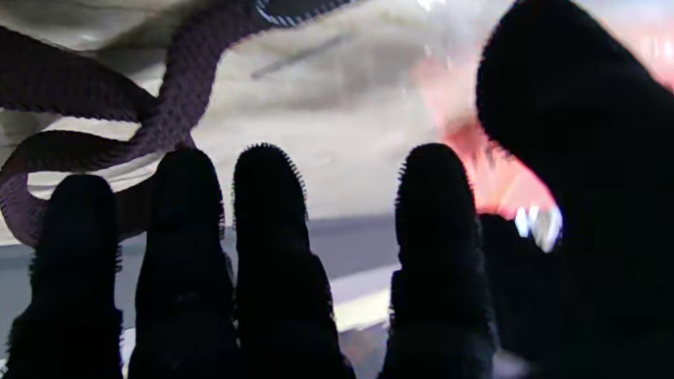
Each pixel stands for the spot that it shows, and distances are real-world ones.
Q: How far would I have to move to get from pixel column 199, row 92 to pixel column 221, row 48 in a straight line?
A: It's about 1.8 cm.
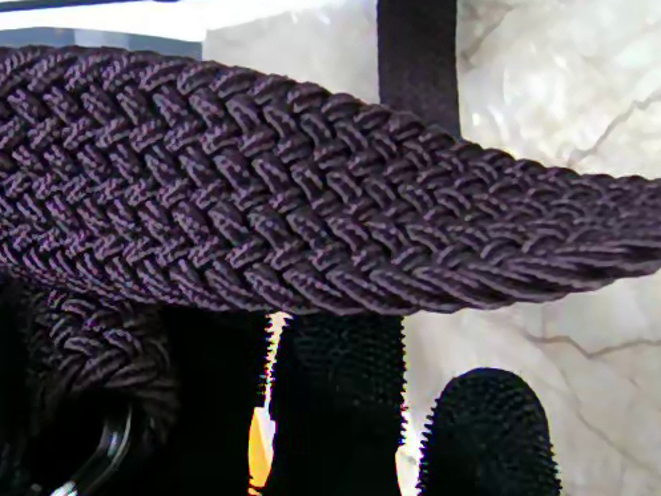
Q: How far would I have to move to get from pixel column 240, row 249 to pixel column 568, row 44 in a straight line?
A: It's about 20.2 cm.
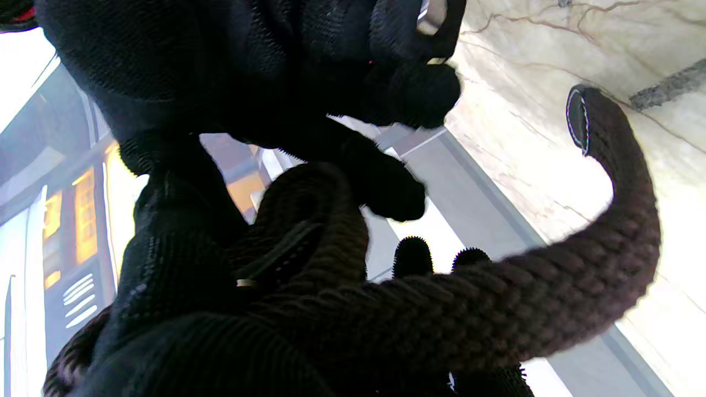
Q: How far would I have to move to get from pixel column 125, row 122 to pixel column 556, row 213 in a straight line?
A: It's about 34.2 cm.
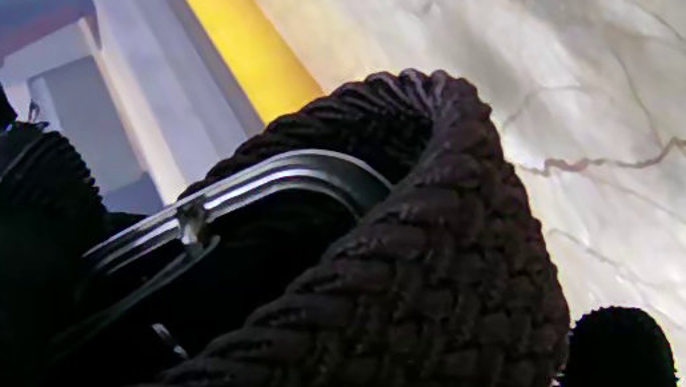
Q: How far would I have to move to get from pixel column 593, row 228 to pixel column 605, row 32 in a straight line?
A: It's about 9.9 cm.
